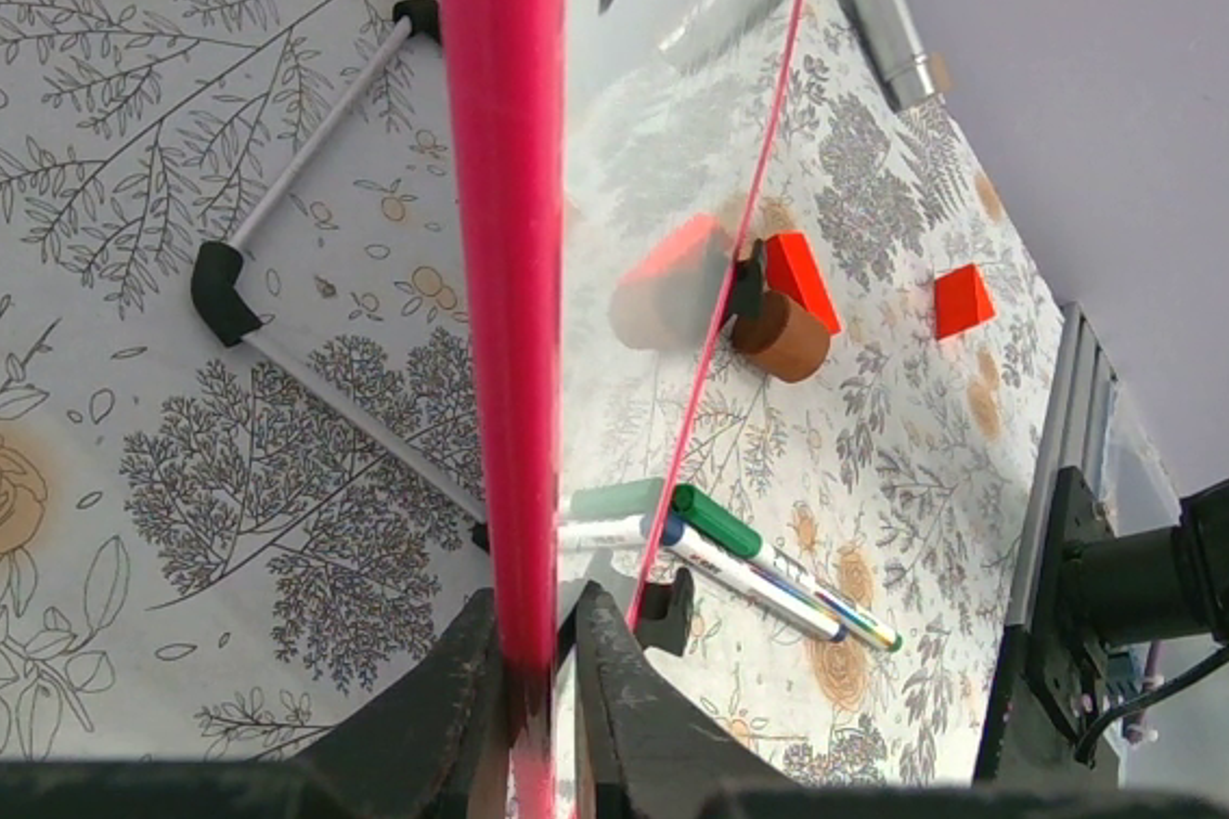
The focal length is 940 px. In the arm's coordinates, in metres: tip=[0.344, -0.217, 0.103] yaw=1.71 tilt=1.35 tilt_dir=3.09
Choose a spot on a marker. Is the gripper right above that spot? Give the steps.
Marker: at (785, 603)
Going straight down, the gripper lands at: (279, 698)
Error right in the image ≈ 0.194 m
Error up in the image ≈ 0.060 m
Image right, in the arm's axes = (cos(yaw), sin(yaw)) = (cos(1.71), sin(1.71)) = (-0.139, 0.990)
Image up, in the arm's axes = (-sin(yaw), cos(yaw)) = (-0.990, -0.139)
Move = error right × image right + error up × image up = 0.194 × (-0.139, 0.990) + 0.060 × (-0.990, -0.139) = (-0.086, 0.184) m
New position = tip + move = (0.344, -0.217) + (-0.086, 0.184) = (0.258, -0.033) m
Length of the move = √((-0.086)² + 0.184²) = 0.203 m
Lined up (within 0.02 m)? 0.203 ≥ 0.02, so no
